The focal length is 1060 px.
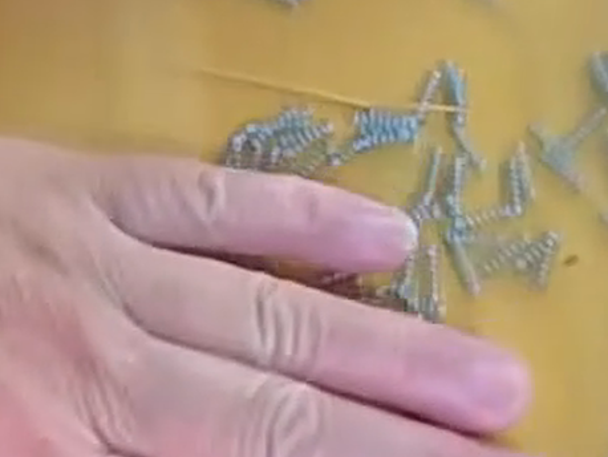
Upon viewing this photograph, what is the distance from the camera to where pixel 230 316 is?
0.590ft

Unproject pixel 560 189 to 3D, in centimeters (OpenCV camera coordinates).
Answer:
(5.1, -0.8, 21.0)

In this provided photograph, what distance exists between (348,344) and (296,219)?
2.5 centimetres

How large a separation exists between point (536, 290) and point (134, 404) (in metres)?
0.081

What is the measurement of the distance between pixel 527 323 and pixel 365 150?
0.047 meters

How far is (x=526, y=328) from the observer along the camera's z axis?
0.654ft

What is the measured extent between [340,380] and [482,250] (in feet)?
0.141

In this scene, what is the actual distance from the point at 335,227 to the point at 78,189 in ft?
0.151

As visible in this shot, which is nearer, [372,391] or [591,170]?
[372,391]

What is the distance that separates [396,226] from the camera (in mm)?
195

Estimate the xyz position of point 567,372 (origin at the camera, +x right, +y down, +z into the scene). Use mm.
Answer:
(49, 27, 196)

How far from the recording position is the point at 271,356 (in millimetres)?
179

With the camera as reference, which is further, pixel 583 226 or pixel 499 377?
pixel 583 226

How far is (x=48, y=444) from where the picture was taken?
6.53 inches

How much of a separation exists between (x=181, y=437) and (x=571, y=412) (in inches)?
2.83

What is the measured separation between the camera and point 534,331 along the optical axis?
0.199 metres

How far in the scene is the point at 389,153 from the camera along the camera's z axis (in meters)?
0.214

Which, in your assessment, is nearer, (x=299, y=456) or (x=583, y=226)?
(x=299, y=456)

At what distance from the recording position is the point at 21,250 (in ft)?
0.588

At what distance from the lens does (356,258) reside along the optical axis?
0.636ft

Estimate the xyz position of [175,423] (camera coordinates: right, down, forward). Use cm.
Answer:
(-2.1, 3.2, 17.2)
